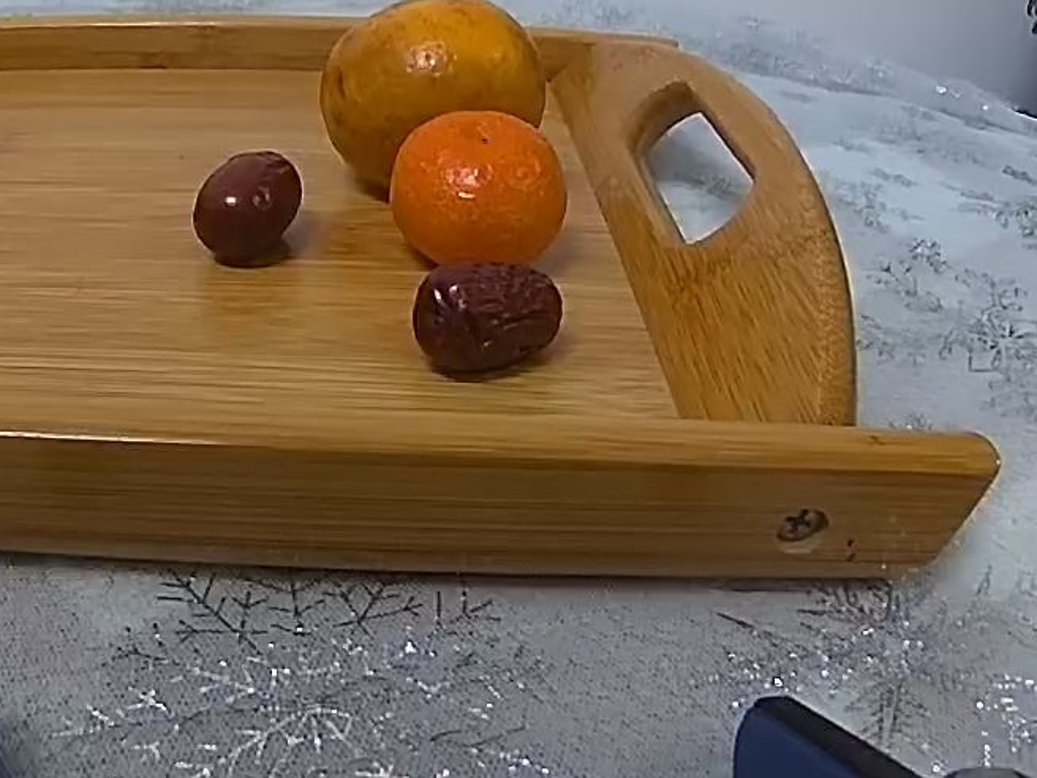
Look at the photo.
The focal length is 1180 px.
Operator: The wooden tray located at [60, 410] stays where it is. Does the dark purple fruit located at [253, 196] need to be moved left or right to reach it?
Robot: Left.
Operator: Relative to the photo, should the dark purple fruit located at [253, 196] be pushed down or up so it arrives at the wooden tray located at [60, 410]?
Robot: Down.
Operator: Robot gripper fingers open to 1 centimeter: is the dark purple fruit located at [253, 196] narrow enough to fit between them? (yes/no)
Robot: No.
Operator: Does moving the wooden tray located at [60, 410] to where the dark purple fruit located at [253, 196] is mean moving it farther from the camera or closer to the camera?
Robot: Farther.
